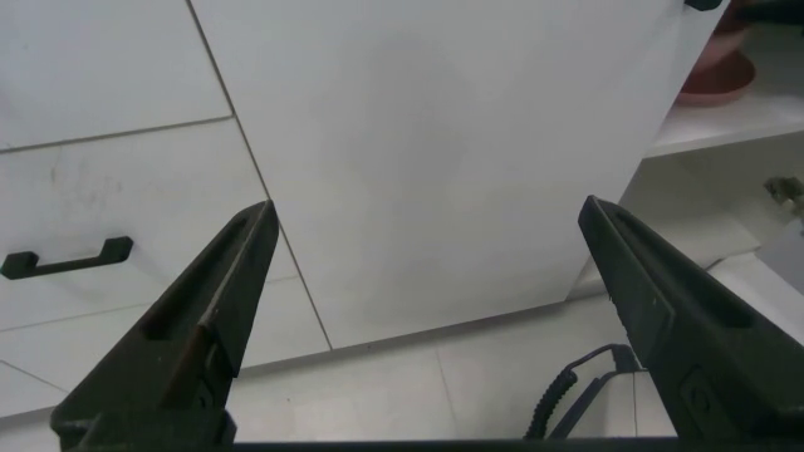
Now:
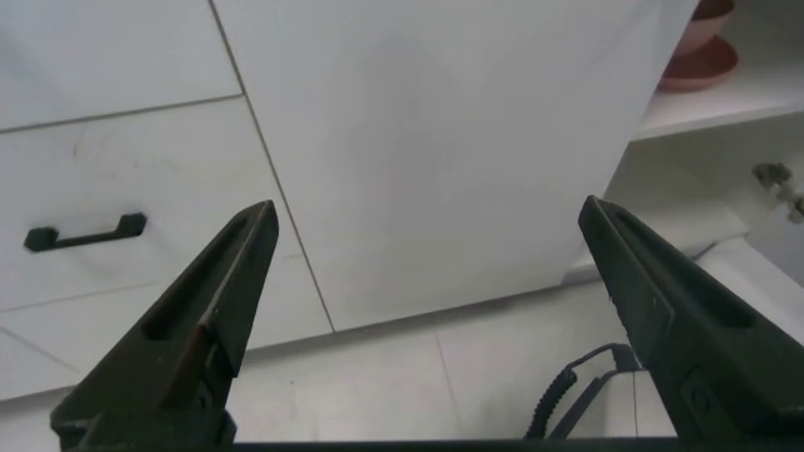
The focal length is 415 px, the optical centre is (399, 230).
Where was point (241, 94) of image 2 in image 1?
[231, 116]
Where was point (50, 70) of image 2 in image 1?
[20, 92]
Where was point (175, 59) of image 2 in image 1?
[157, 80]
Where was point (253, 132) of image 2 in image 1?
[244, 155]
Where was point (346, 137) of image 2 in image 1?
[344, 159]
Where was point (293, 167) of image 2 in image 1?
[288, 190]
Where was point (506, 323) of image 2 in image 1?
[509, 338]
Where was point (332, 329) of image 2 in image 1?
[329, 347]
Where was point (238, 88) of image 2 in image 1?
[227, 109]
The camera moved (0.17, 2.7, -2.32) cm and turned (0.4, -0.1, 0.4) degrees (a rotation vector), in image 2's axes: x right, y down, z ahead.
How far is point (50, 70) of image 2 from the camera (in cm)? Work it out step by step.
Same point in image 1: (20, 92)
Lens distortion: small
Without the rotation = (20, 92) rotated by (-0.4, 0.1, -0.4) degrees = (21, 98)
Parallax in x = 21 - 50 = -29 px
Pixels from centre = 21 - 399 = -378 px
Depth = (focal length × move right - pixels from centre × move ahead) / parallax = (415 × 0.17 - (-378) × (-2.32)) / (-29) = (70.55 - 876.96) / (-29) = -806.41 / (-29) = 27.8 cm
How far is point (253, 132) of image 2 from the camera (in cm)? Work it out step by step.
Same point in image 1: (244, 155)
Lens distortion: small
Without the rotation = (244, 155) rotated by (-0.4, 0.1, -0.4) degrees = (245, 159)
Parallax in y = 159 - 132 = 27 px
Pixels from centre = 159 - 230 = -71 px
Depth = (focal length × move down - pixels from centre × move ahead) / parallax = (415 × 2.7 - (-71) × (-2.32)) / 27 = (1120.5 - 164.72) / 27 = 955.78 / 27 = 35.4 cm
